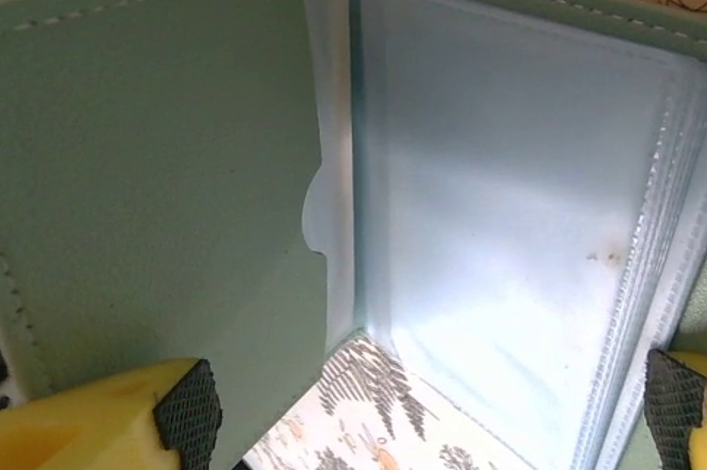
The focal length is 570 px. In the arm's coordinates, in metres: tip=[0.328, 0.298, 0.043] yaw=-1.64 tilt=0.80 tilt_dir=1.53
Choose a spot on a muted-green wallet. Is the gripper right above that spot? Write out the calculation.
Muted-green wallet: at (151, 177)
Spot straight below the gripper: (533, 301)
Offset right in the picture ≈ -0.030 m
Offset up in the picture ≈ 0.035 m
Picture right, in the arm's axes = (cos(yaw), sin(yaw)) = (cos(-1.64), sin(-1.64)) = (-0.069, -0.998)
Picture up, in the arm's axes = (-sin(yaw), cos(yaw)) = (0.998, -0.069)
Move = offset right × picture right + offset up × picture up = -0.030 × (-0.069, -0.998) + 0.035 × (0.998, -0.069) = (0.037, 0.028) m
New position = tip + move = (0.328, 0.298) + (0.037, 0.028) = (0.365, 0.326) m
Length of the move = √(0.037² + 0.028²) = 0.046 m
Lined up (within 0.02 m)? 0.046 ≥ 0.02, so no
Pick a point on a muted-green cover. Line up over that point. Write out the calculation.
Muted-green cover: at (138, 123)
Spot straight below the gripper: (533, 301)
Offset right in the picture ≈ -0.030 m
Offset up in the picture ≈ 0.044 m
Picture right, in the arm's axes = (cos(yaw), sin(yaw)) = (cos(-1.64), sin(-1.64)) = (-0.069, -0.998)
Picture up, in the arm's axes = (-sin(yaw), cos(yaw)) = (0.998, -0.069)
Move = offset right × picture right + offset up × picture up = -0.030 × (-0.069, -0.998) + 0.044 × (0.998, -0.069) = (0.046, 0.027) m
New position = tip + move = (0.328, 0.298) + (0.046, 0.027) = (0.374, 0.325) m
Length of the move = √(0.046² + 0.027²) = 0.053 m
Already lined up (within 0.02 m)? 0.053 ≥ 0.02, so no
